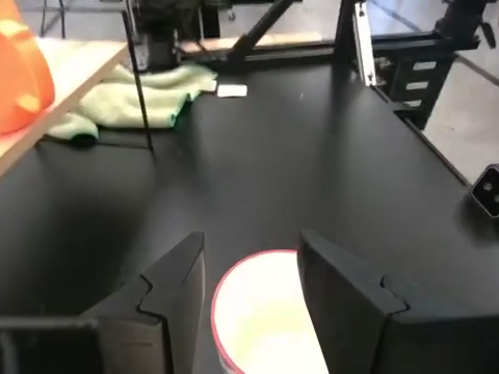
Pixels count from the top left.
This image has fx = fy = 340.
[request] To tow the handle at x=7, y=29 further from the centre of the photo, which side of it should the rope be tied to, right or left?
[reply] left
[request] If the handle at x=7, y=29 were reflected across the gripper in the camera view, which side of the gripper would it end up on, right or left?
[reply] right
